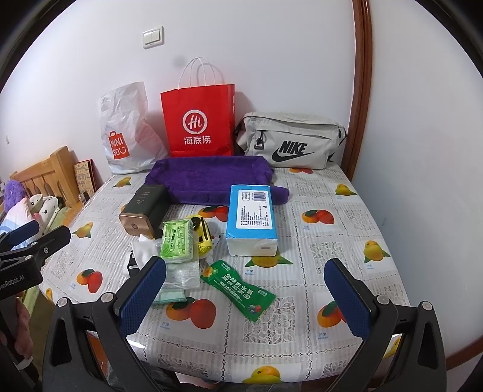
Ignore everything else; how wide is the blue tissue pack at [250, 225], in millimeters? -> The blue tissue pack at [250, 225] has a width of 85 millimeters.
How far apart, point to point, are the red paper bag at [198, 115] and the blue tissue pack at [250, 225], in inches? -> Taking depth into account, the red paper bag at [198, 115] and the blue tissue pack at [250, 225] are 16.3 inches apart.
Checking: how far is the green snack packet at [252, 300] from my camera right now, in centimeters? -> Looking through the camera, the green snack packet at [252, 300] is about 26.7 centimeters away.
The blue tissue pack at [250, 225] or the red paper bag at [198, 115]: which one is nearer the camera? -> Between the blue tissue pack at [250, 225] and the red paper bag at [198, 115], the one more in the foreground is the blue tissue pack.
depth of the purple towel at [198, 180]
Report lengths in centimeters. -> Measured from the camera, the purple towel at [198, 180] is 54.5 centimeters away.
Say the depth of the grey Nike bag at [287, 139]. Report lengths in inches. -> The z-distance from the camera to the grey Nike bag at [287, 139] is 22.0 inches.
